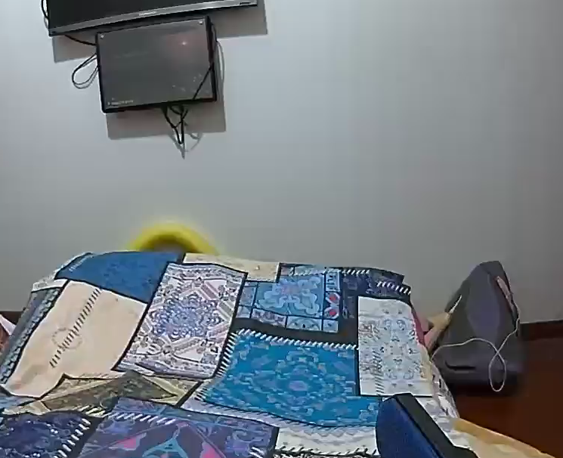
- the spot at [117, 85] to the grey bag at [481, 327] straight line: 5 feet.
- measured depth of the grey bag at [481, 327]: 5 feet.
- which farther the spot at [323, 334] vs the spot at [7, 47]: The spot at [7, 47].
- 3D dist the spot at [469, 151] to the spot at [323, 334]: 4 feet.
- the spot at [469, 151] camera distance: 5 feet.
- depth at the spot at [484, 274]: 5 feet.
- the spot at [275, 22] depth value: 5 feet.
